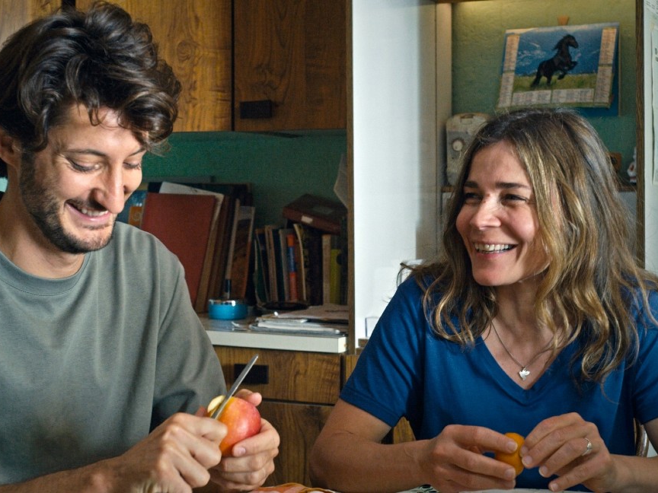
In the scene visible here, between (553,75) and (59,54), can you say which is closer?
(59,54)

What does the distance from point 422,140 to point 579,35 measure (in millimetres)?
577

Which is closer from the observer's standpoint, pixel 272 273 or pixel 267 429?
pixel 267 429

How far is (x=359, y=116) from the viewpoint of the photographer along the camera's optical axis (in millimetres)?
2577

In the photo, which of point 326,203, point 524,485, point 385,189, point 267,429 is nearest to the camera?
point 267,429

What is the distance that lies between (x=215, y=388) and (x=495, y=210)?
0.59m

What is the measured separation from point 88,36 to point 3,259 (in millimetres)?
363

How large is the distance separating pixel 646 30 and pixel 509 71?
66 centimetres

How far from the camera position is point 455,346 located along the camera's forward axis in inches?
66.5

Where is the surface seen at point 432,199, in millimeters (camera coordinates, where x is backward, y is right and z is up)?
(-2970, 334, 151)

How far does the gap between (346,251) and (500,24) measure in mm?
903

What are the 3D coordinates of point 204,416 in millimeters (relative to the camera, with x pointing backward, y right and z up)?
(-1228, -167, -229)

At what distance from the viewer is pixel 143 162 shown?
344 cm

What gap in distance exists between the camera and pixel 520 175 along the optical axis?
167 cm

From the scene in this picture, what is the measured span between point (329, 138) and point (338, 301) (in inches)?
24.2

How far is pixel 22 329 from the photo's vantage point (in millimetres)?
1371

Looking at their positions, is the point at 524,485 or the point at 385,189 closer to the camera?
the point at 524,485

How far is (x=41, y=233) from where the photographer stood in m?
1.39

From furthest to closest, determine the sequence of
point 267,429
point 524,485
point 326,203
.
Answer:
point 326,203 → point 524,485 → point 267,429

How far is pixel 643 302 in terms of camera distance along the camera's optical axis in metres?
1.70

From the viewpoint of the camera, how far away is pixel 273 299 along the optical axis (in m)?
3.10

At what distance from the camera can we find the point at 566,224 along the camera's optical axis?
5.52 feet

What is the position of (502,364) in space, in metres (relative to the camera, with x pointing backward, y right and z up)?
(-1.68, 0.31, -0.22)
